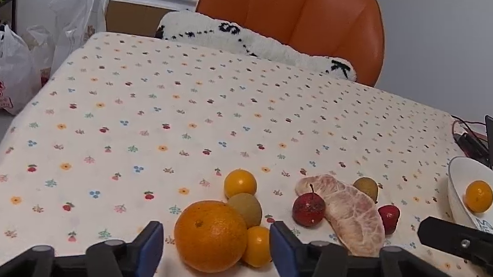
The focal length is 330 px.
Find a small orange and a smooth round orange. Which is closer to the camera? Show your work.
Small orange: at (478, 194), depth ≈ 29.5 cm
Smooth round orange: at (211, 230), depth ≈ 17.2 cm
Compare the depths: 17.2 < 29.5
Answer: smooth round orange
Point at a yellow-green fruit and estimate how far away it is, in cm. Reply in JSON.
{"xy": [248, 202], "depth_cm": 21.5}
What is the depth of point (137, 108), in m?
0.305
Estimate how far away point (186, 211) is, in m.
0.187
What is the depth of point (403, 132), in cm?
43.6
